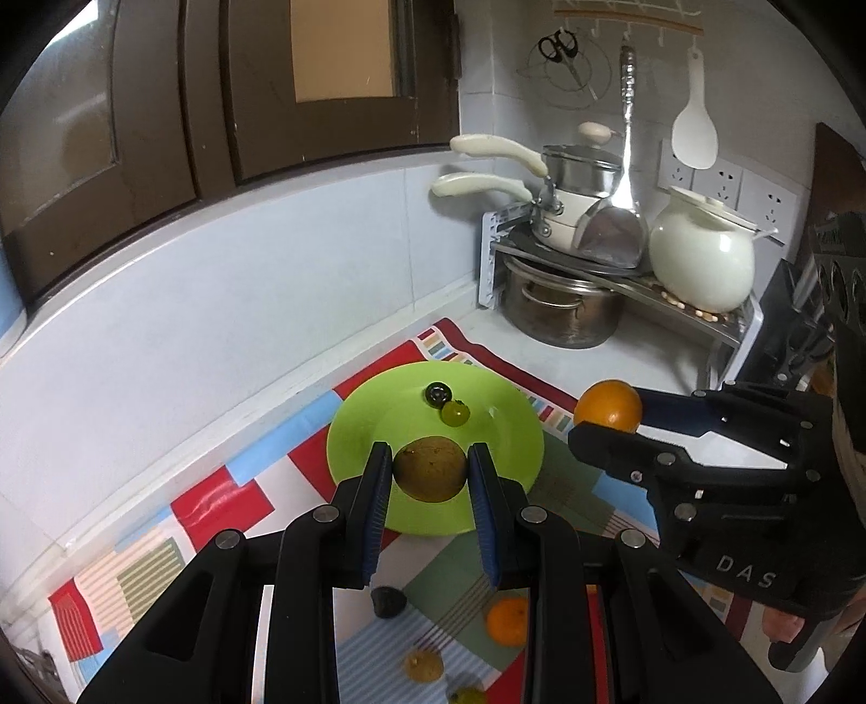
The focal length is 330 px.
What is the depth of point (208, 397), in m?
0.283
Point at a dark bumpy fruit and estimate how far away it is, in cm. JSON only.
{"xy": [389, 602], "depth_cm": 20.5}
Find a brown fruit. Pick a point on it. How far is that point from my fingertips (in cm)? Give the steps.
Where the fingertips would meet: pixel (428, 453), depth ≈ 13.1 cm
Brown fruit: pixel (431, 465), depth ≈ 11.0 cm
Ahead = object depth - fingertip depth = 11.0 - 13.1 = -2.1 cm
Right of the fingertips ≈ 0.1 cm
Down from the fingertips ≈ -0.1 cm
Straight-line distance = √(ahead² + right² + down²) = √((-2.1)² + 0.1² + (-0.1)²) = 2.1 cm
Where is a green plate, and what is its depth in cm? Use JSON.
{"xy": [389, 409], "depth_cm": 37.6}
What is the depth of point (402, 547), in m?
0.261
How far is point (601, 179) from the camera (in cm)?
33.5
